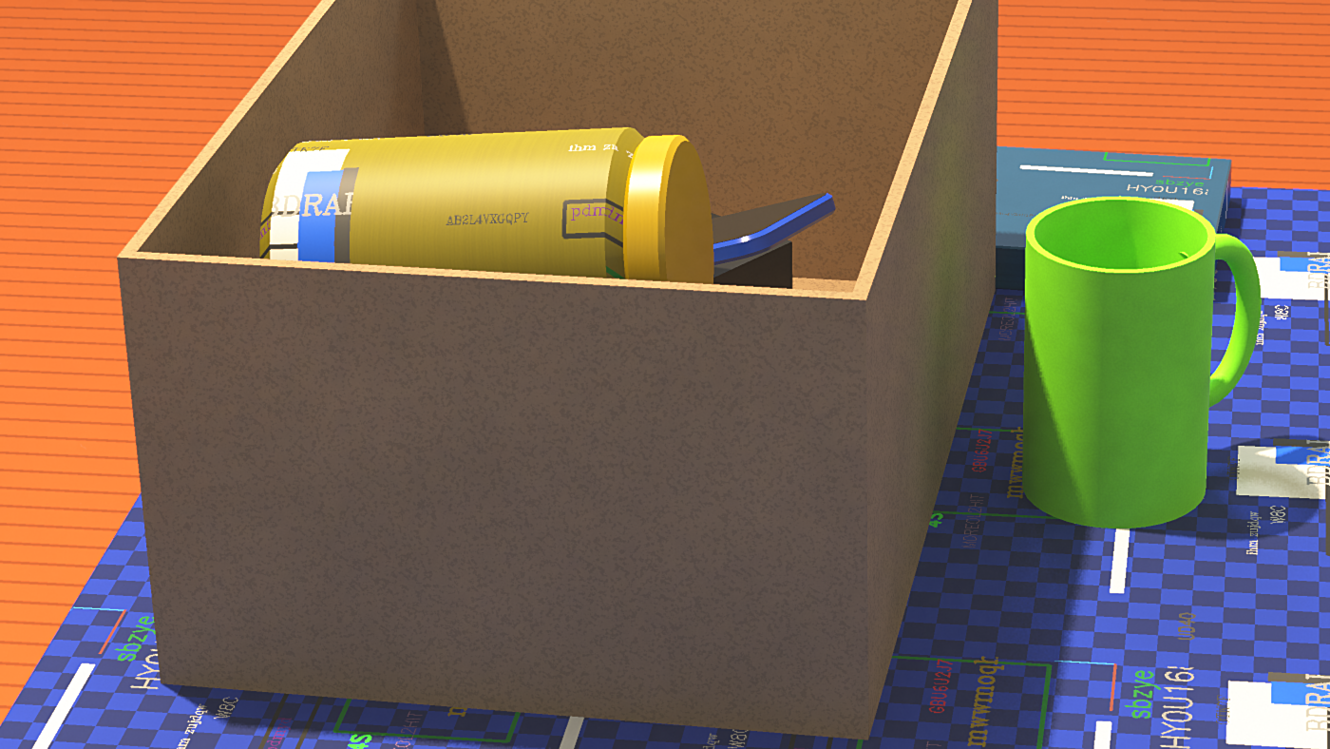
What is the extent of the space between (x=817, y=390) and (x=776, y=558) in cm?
6.7

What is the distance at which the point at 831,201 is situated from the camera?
1472mm

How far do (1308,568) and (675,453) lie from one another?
0.916 feet

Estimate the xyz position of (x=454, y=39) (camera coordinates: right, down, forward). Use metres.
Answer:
(-0.092, -0.147, 1.625)

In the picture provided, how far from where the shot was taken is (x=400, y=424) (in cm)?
128.0

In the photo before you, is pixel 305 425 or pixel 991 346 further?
pixel 991 346

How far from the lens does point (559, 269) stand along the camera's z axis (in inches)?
50.41

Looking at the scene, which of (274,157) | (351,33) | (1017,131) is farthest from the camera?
(1017,131)

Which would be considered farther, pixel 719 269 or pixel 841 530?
pixel 719 269

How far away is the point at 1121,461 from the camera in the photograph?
142.0cm

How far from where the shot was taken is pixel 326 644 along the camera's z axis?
1326mm

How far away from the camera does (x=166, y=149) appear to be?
3633 millimetres

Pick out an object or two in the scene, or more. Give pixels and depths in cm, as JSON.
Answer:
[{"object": "mug", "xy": [1126, 357], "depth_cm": 140.0}]

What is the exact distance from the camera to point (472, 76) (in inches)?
64.23

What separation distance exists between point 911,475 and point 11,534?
5.466ft

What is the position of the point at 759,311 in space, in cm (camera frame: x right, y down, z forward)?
(3.1, -2.1, 123.4)

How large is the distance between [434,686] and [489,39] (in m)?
0.394

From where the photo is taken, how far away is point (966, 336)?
5.022 ft
